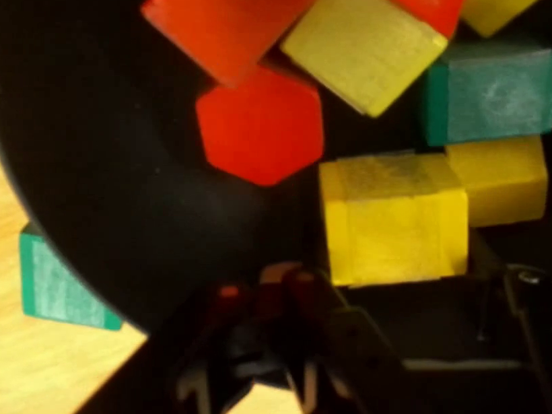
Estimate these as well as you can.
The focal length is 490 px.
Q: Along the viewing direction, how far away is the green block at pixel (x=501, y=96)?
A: Its depth is about 13 centimetres.
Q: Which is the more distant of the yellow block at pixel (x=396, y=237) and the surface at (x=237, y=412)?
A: I'd go with the surface at (x=237, y=412).
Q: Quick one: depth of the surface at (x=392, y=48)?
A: Roughly 12 centimetres.
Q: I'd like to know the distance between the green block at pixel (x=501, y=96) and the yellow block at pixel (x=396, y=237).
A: approx 5 centimetres
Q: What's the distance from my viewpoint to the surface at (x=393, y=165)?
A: Around 15 centimetres.
